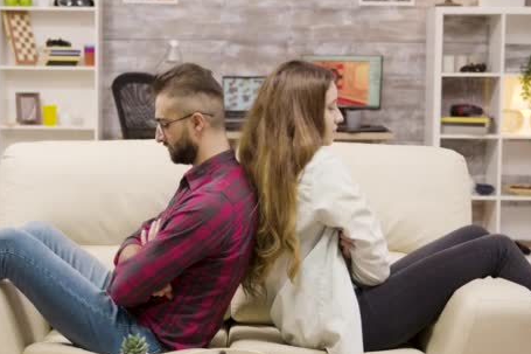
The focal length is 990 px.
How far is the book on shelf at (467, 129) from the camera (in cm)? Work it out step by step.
Edge pixels: (441, 129), (488, 130)
Actual size ≈ 31.8 cm
Size in the image = √((488 - 441)² + (130 - 129)²) = 47 px
Depth = focal length · actual size / size in the image = 990 · 31.8 / 47 = 669.8 cm
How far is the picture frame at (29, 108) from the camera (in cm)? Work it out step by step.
Edge pixels: (28, 92), (28, 125)
Actual size ≈ 22.7 cm
Size in the image = 125 - 92 = 33 px
Depth = focal length · actual size / size in the image = 990 · 22.7 / 33 = 681.0 cm
